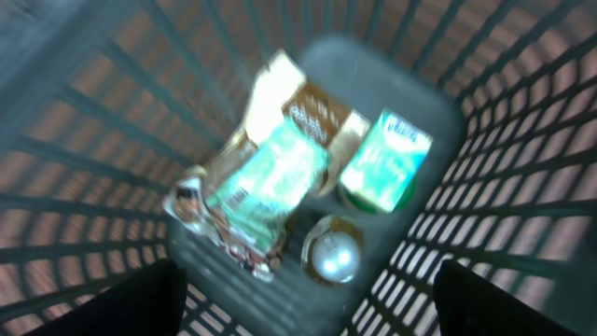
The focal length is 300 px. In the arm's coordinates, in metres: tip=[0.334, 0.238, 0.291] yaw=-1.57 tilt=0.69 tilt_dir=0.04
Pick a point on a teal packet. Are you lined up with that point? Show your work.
Teal packet: at (380, 171)
Where the gripper would land, going straight down: (305, 250)
Offset right in the image ≈ 0.063 m
Offset up in the image ≈ 0.068 m
Image right, in the arm's axes = (cos(yaw), sin(yaw)) = (cos(-1.57), sin(-1.57)) = (0.001, -1.000)
Image up, in the arm's axes = (-sin(yaw), cos(yaw)) = (1.000, 0.001)
Move = offset right × image right + offset up × image up = 0.063 × (0.001, -1.000) + 0.068 × (1.000, 0.001) = (0.068, -0.063) m
Goal = tip + move = (0.334, 0.238) + (0.068, -0.063) = (0.402, 0.175) m
Length of the move = √(0.068² + (-0.063)²) = 0.093 m
Lined up (within 0.02 m)? 0.093 ≥ 0.02, so no
